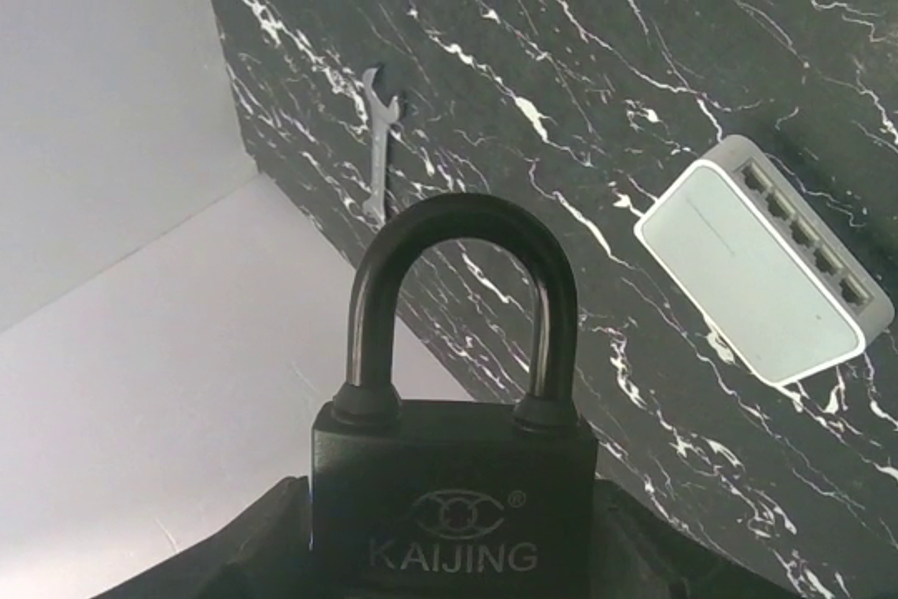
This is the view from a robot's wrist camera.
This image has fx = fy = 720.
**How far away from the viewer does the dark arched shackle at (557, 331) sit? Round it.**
13 cm

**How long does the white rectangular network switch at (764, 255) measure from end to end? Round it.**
10 cm

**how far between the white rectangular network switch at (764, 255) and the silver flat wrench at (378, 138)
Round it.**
33 cm

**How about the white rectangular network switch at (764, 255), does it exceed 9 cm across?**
No

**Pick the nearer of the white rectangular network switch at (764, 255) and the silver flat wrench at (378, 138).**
The white rectangular network switch

